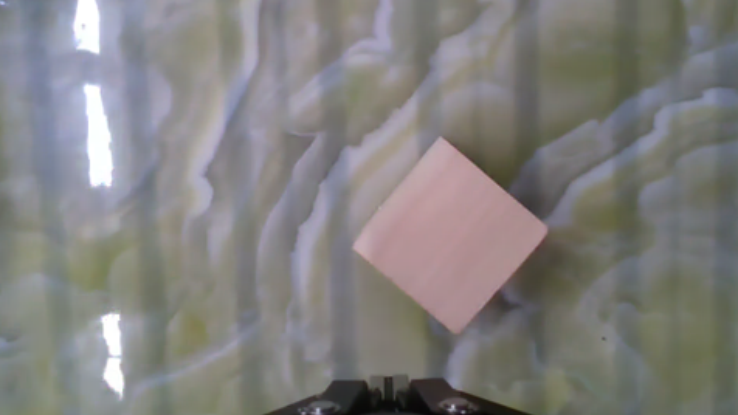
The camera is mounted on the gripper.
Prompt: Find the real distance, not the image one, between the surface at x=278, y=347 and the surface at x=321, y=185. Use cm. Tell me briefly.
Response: Somewhere around 7.2 cm.

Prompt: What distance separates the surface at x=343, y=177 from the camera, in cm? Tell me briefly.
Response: Roughly 29.0 cm from the viewpoint.

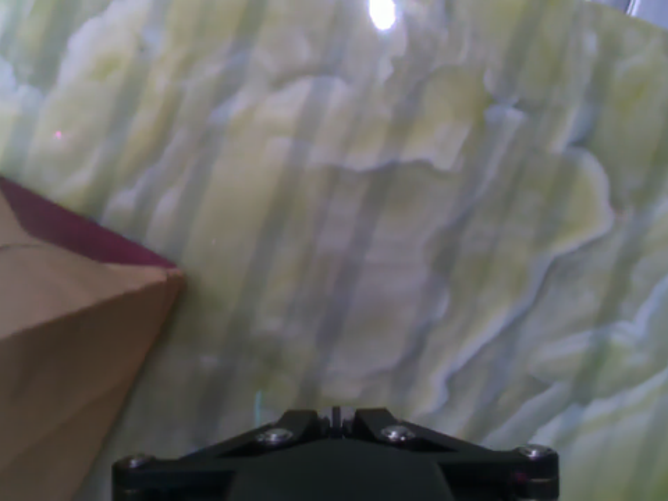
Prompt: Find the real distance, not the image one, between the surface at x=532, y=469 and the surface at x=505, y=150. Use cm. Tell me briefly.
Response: Somewhere around 19.9 cm.

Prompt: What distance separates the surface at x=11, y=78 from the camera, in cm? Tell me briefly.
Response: Roughly 28.6 cm from the viewpoint.

